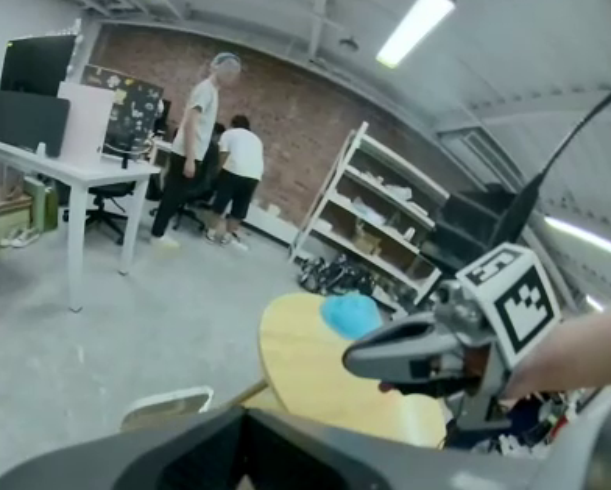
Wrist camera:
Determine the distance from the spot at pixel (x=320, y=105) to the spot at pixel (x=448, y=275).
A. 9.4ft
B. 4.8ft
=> A
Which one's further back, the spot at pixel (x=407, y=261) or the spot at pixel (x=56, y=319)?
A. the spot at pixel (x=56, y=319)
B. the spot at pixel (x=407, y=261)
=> B
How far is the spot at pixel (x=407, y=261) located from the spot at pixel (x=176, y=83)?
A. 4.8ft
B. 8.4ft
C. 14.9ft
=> C
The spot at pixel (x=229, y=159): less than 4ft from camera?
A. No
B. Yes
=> A
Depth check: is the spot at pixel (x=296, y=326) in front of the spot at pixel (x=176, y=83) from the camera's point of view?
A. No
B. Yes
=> B
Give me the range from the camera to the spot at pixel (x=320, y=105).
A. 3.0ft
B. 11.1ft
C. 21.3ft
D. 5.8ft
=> B
